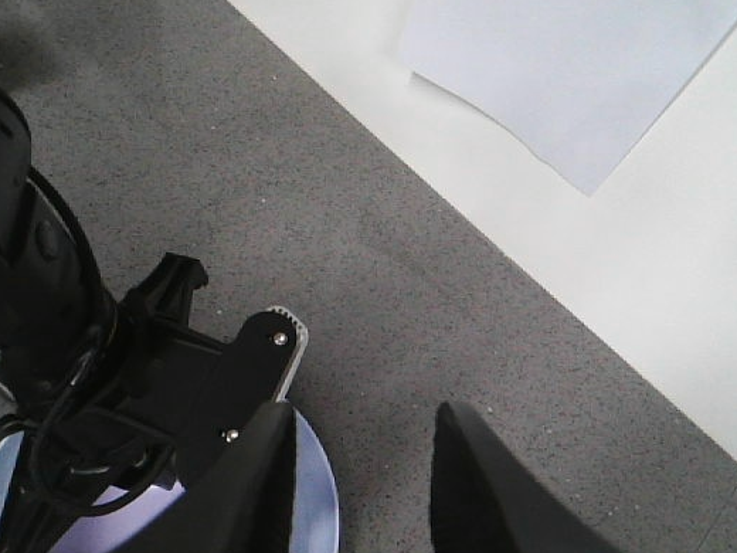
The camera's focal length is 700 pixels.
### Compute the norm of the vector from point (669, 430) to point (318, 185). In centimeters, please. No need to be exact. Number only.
38

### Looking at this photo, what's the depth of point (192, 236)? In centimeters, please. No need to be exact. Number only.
60

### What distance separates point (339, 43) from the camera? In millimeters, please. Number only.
697

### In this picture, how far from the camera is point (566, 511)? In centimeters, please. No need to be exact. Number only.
9

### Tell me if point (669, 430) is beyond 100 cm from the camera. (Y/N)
N.

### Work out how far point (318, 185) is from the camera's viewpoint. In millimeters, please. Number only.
668

